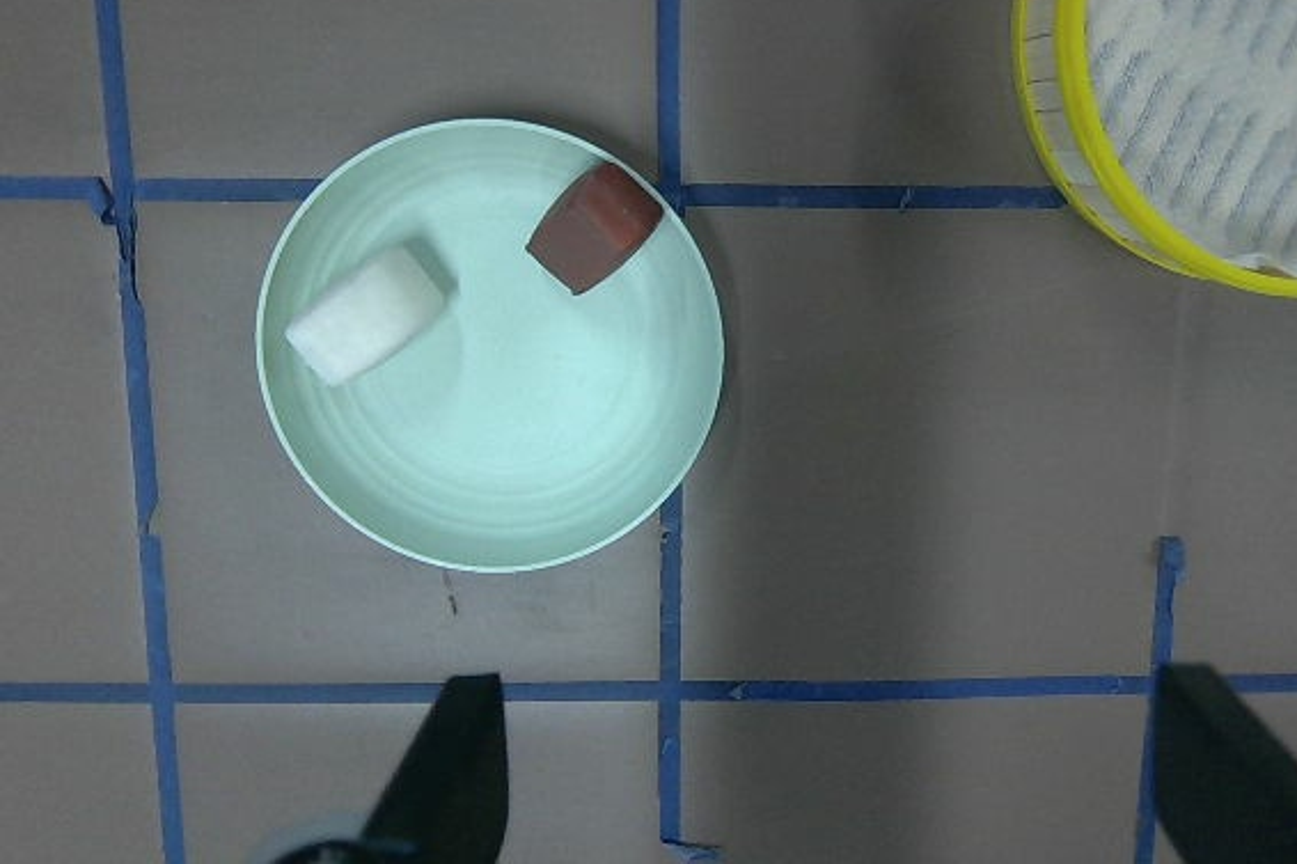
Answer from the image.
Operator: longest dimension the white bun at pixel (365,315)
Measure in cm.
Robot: 6cm
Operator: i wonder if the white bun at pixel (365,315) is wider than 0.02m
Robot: yep
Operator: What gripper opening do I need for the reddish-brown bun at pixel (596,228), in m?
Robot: 0.04m
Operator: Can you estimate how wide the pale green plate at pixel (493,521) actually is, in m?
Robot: 0.20m
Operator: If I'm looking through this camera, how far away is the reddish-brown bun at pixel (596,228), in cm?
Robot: 42cm
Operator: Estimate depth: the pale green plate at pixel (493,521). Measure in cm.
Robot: 48cm
